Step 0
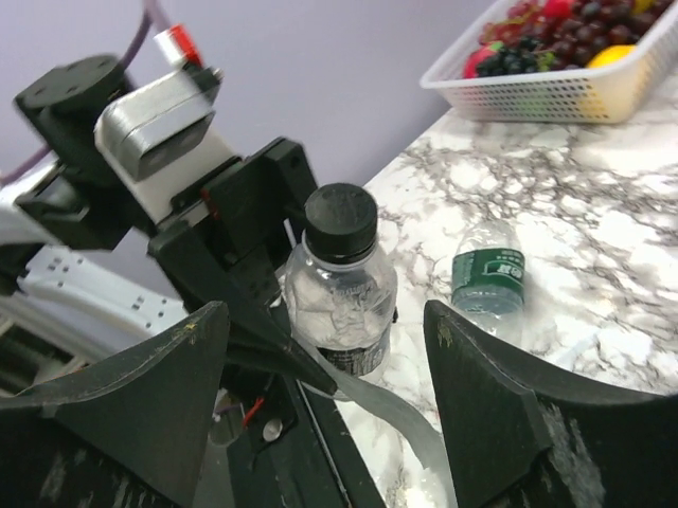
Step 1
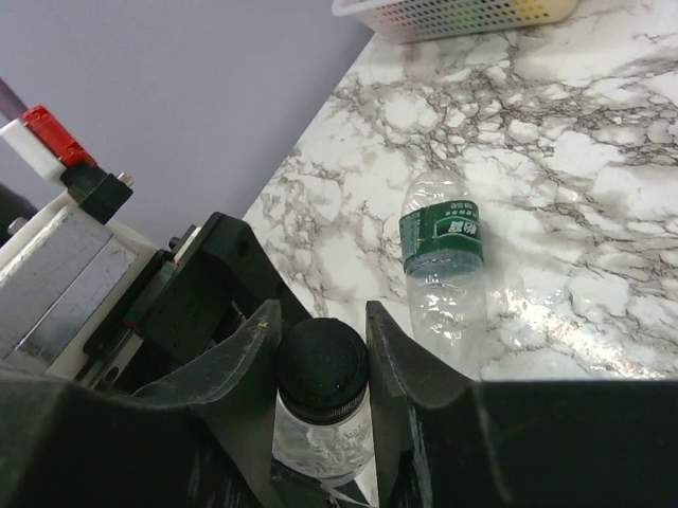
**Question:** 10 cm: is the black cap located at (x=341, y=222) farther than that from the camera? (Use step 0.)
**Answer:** yep

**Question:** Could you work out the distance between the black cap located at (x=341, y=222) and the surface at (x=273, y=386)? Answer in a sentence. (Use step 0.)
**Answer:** The surface at (x=273, y=386) lies at a distance from the black cap located at (x=341, y=222) of about 46.0 cm.

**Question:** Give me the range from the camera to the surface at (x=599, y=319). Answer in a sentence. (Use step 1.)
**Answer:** Seen from the camera, the surface at (x=599, y=319) lies at a depth of 30.4 cm.

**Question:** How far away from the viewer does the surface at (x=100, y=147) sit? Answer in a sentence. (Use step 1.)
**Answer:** The surface at (x=100, y=147) has a depth from the camera of 59.8 cm.

